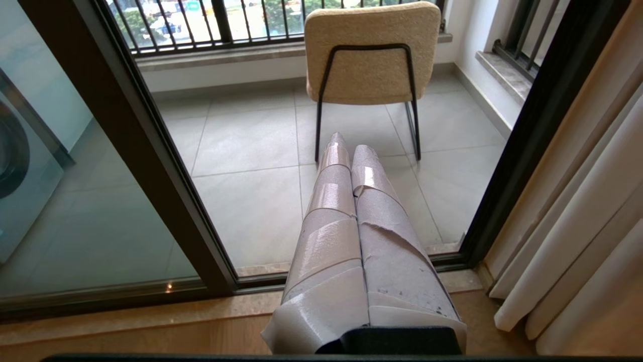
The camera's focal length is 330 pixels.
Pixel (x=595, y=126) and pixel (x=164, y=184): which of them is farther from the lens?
Pixel (x=164, y=184).
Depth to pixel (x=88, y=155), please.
0.726m.
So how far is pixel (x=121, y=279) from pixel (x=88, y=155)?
0.586m.
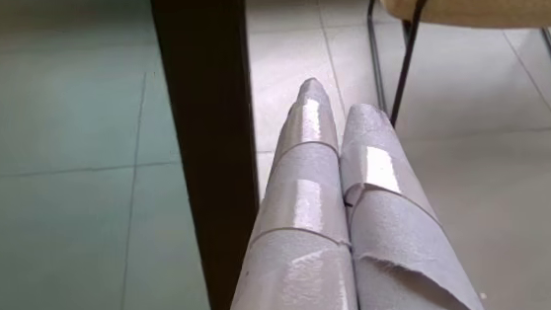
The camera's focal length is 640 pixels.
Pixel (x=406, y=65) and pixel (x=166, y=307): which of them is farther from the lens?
Pixel (x=406, y=65).
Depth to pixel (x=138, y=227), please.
0.849m.
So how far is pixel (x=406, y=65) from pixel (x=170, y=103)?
1.014m.
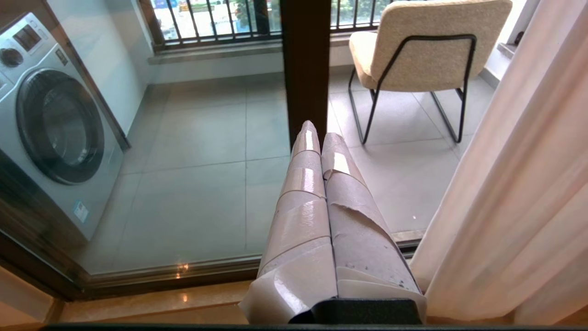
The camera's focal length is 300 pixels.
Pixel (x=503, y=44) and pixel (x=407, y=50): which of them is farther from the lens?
Pixel (x=503, y=44).
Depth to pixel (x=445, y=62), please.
1.366m.
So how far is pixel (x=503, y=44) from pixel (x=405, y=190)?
1.319m.
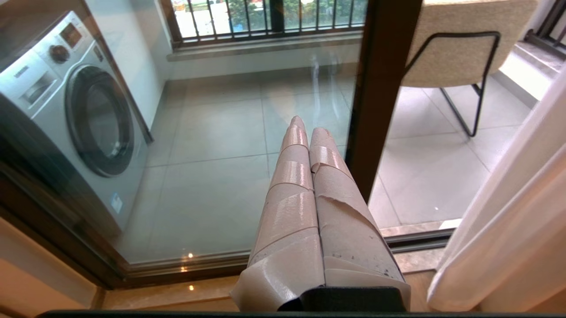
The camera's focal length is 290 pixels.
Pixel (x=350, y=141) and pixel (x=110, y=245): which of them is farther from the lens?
Pixel (x=110, y=245).
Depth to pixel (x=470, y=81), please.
1.453m.
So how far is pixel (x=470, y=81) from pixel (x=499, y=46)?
0.204m.
